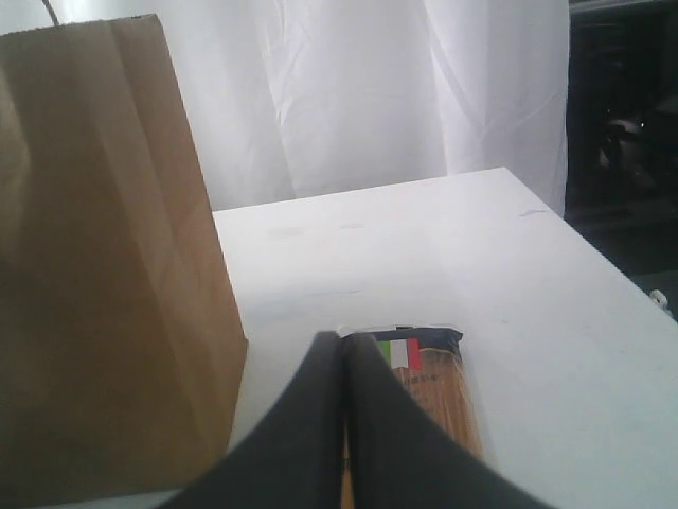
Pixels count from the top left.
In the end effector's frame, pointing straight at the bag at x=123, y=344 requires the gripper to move down.
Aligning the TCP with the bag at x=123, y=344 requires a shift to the left.
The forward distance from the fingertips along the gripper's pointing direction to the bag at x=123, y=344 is 5.1 in.
